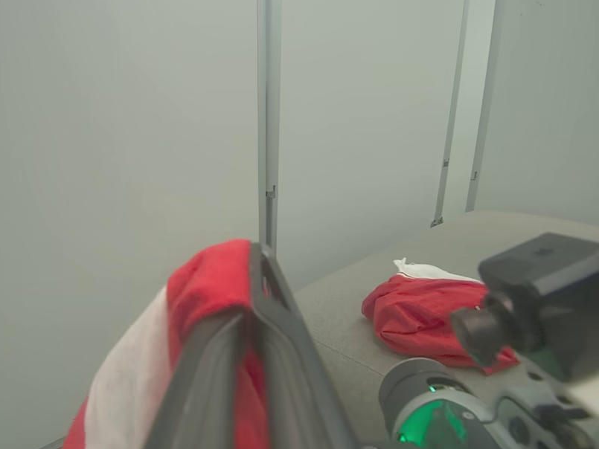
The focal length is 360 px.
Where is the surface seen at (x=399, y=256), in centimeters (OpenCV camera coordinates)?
(23.3, 7.4, 88.4)

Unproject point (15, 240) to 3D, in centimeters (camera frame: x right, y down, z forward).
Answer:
(-45.4, 2.6, 52.5)

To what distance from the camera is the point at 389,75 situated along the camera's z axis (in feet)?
3.989

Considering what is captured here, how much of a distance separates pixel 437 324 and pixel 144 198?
1.805 ft

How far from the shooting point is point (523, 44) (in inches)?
55.89

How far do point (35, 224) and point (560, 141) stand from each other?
161.5cm

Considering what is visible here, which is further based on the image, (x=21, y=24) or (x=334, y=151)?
(x=334, y=151)

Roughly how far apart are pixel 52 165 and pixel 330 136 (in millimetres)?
736

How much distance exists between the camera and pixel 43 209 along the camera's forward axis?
0.548 metres

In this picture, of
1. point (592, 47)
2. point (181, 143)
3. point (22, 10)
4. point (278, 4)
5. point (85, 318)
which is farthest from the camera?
point (592, 47)

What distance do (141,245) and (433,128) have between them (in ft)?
4.181

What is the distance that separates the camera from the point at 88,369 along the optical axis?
665 millimetres

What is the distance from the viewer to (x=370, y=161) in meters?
1.265

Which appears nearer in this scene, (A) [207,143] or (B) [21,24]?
(B) [21,24]

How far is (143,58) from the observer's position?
62.6cm

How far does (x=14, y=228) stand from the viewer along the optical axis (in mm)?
520

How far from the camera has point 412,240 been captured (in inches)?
39.57

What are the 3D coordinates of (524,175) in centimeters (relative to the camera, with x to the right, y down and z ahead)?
(85.6, -18.7, 148.2)

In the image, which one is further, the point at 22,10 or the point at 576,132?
the point at 576,132

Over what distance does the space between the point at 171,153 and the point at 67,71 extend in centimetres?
23.0

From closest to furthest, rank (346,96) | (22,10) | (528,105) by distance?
(22,10) → (346,96) → (528,105)

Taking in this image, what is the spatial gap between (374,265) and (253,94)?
1.570ft

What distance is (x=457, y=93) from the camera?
1.564m
